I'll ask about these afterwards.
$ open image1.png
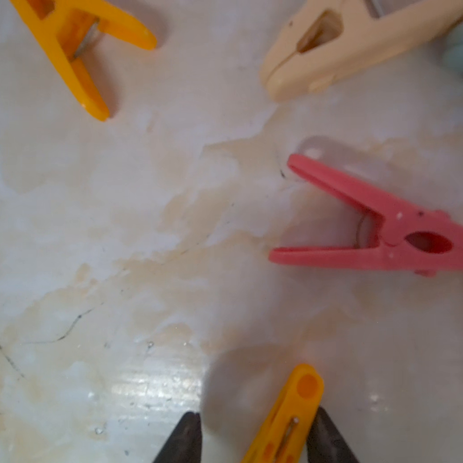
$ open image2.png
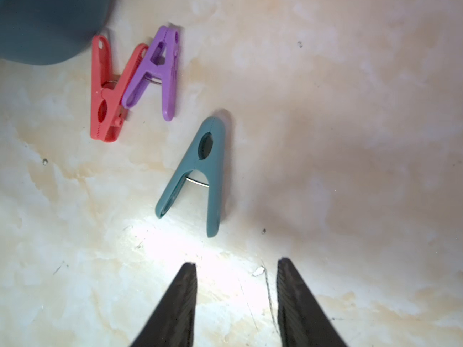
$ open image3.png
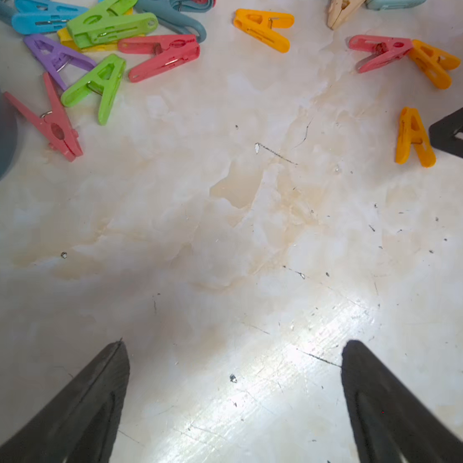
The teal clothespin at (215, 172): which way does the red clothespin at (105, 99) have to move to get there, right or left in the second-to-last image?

right

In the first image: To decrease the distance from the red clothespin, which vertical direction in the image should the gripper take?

up

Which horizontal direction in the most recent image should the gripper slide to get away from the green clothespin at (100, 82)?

right

